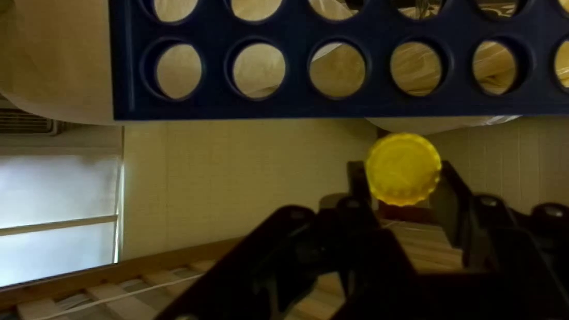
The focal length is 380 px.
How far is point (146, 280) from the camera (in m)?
1.106
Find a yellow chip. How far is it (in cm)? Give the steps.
Pixel: (403, 164)
Edges: (366, 169), (440, 169)
Apparent size = 440 − 366 = 74 px
Actual size ≈ 3.1 cm
Distance = focal length × actual size ÷ apparent size = 380 × 3.1 ÷ 74 = 15.9 cm
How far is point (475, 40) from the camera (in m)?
0.157
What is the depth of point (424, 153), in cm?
16.1
